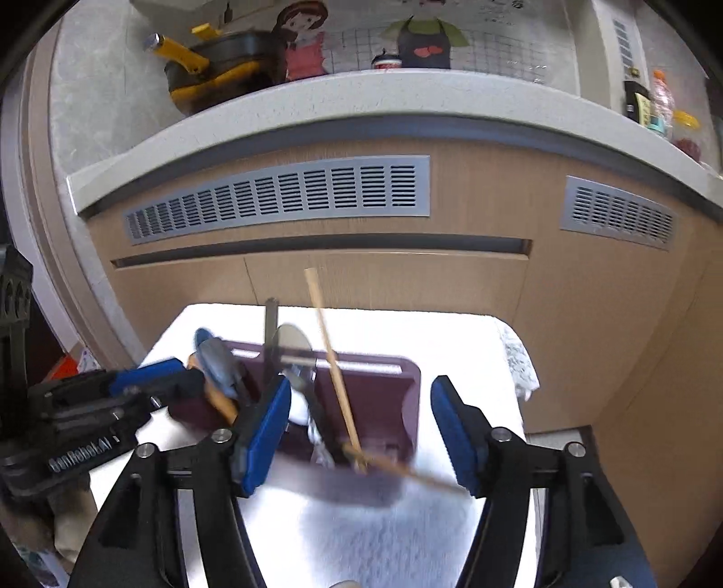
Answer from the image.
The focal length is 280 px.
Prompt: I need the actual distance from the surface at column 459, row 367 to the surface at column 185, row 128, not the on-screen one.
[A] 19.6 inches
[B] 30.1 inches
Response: A

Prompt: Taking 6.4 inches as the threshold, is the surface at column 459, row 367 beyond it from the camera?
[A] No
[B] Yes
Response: B

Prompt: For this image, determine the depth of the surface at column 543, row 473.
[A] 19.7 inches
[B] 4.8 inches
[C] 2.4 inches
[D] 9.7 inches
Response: C

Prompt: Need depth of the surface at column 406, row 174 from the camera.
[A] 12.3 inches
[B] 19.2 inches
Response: A

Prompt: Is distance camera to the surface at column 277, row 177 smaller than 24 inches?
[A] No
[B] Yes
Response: B

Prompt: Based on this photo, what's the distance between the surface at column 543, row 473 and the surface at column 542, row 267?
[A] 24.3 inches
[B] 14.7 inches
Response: B

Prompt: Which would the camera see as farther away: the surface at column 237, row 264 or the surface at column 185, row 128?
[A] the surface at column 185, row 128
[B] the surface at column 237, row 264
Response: B

